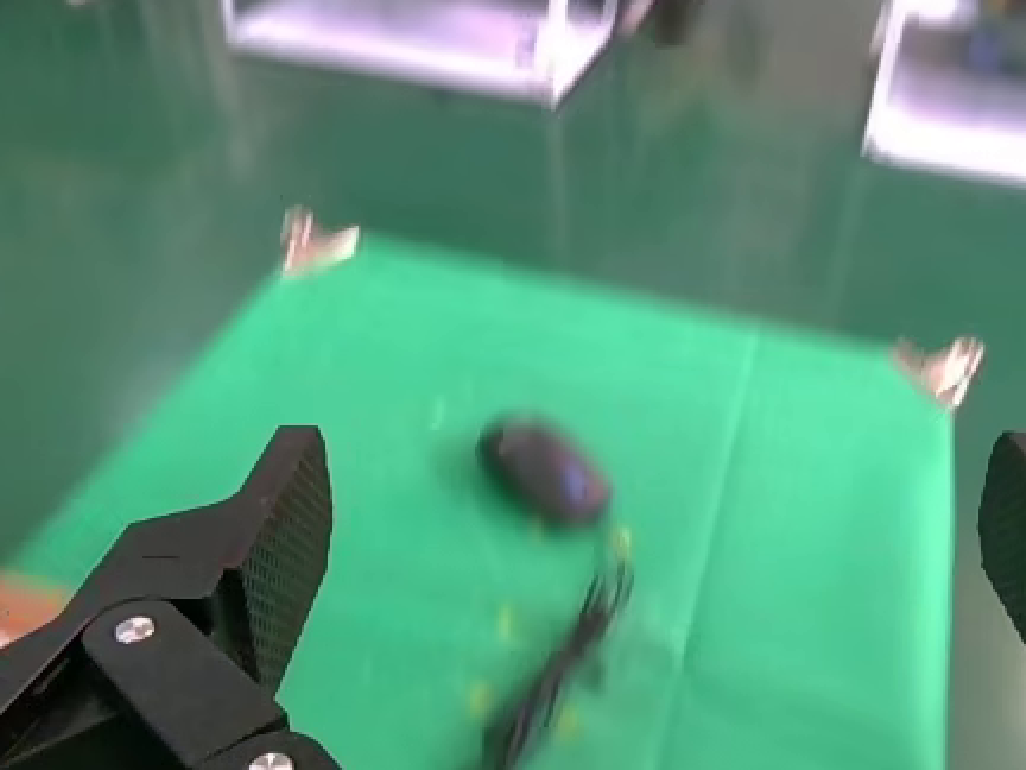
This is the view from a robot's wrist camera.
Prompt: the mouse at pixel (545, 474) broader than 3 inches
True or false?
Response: False.

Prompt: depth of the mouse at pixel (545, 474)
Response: 0.689 metres.

